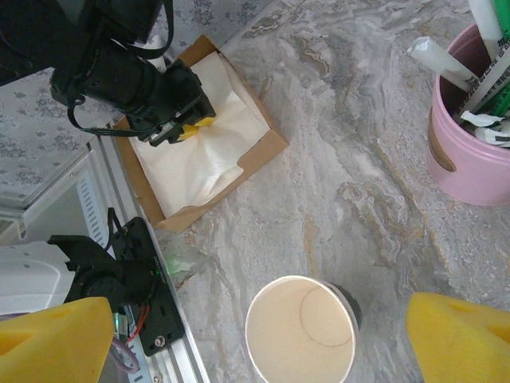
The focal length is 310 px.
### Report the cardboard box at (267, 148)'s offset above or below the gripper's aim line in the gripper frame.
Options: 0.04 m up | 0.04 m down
0.04 m down

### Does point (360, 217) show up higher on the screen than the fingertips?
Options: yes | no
yes

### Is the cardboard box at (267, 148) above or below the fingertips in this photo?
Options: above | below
above

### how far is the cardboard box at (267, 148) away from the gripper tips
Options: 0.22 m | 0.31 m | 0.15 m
0.31 m

